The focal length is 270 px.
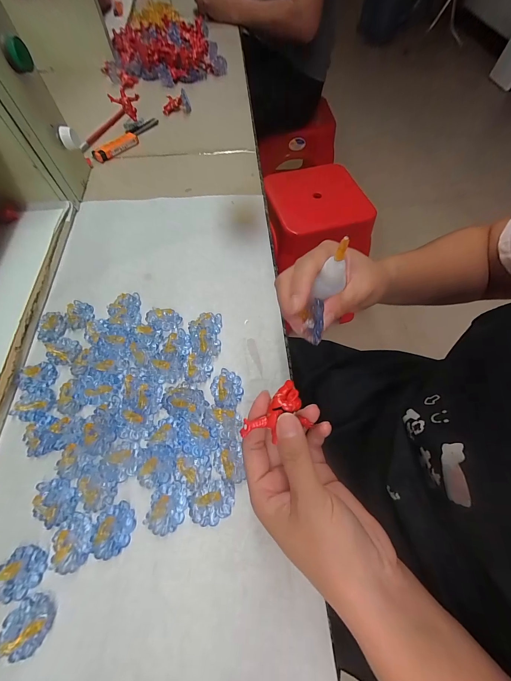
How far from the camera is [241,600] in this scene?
0.197 meters

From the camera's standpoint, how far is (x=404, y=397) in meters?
0.313

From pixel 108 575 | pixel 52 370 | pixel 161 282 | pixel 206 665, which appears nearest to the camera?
pixel 206 665

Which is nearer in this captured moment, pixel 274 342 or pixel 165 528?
pixel 165 528

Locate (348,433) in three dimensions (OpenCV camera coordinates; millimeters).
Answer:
(108, 108, 313)

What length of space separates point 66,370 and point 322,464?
265 mm

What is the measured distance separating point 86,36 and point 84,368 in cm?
74.4

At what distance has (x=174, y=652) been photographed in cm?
18.6

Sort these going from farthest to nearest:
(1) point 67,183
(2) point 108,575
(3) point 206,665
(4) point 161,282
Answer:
(1) point 67,183 → (4) point 161,282 → (2) point 108,575 → (3) point 206,665

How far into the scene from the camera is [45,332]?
0.966ft

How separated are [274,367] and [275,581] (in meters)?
0.172

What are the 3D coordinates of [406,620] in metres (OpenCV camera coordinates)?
(0.079, 0.146, 0.141)

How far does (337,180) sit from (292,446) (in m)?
0.932

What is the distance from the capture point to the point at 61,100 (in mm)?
632

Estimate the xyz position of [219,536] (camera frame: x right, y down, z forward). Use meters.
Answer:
(-0.028, 0.157, 0.215)

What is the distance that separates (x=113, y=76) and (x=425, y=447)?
2.751ft

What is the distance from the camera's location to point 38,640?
18.5cm

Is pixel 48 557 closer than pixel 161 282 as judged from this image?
Yes

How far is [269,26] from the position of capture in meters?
0.680

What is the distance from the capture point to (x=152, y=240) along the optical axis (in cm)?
36.6

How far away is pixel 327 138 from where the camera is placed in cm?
97.9

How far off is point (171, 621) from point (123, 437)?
13.9 cm

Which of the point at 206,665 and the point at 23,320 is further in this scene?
the point at 23,320
